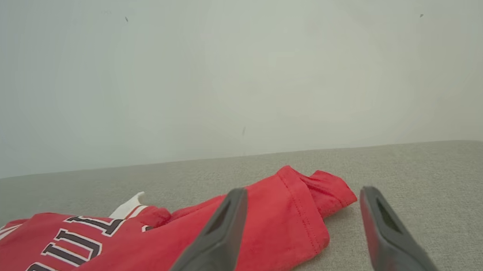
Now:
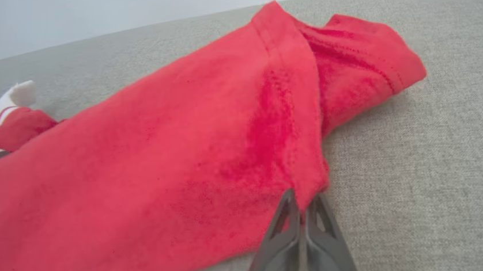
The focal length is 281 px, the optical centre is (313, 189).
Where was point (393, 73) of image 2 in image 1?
[342, 198]
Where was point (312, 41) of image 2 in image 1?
[307, 183]
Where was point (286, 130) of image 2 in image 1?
[296, 222]
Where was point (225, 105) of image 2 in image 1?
[269, 210]
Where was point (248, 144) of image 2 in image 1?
[279, 227]
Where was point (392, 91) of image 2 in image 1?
[342, 206]
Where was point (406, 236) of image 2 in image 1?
[349, 270]
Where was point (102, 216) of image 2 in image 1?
hidden
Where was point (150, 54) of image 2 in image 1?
[206, 181]
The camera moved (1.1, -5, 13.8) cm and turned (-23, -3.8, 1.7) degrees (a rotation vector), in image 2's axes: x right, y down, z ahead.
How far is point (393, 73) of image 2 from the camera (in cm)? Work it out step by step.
In image 1: (342, 198)
Lens distortion: small
Corrected for the turn = (342, 198) rotated by (23, 3.8, -1.7) degrees = (363, 78)
Disparity in x = 363 − 393 = -30 px
Pixels from centre = 363 − 313 = 50 px
Depth = (focal length × move right − pixels from centre × move ahead) ÷ disparity = (281 × 1.1 − 50 × 13.8) ÷ (-30) = (309.1 − 690) ÷ (-30) = -380.9 ÷ (-30) = 12.7 cm
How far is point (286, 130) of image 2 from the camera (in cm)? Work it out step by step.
In image 1: (296, 222)
Lens distortion: small
Corrected for the turn = (296, 222) rotated by (23, 3.8, -1.7) degrees = (314, 107)
Disparity in x = 314 − 286 = 28 px
Pixels from centre = 314 − 313 = 1 px
Depth = (focal length × move right − pixels from centre × move ahead) ÷ disparity = (281 × 1.1 − 1 × 13.8) ÷ 28 = (309.1 − 13.8) ÷ 28 = 295.3 ÷ 28 = 10.5 cm
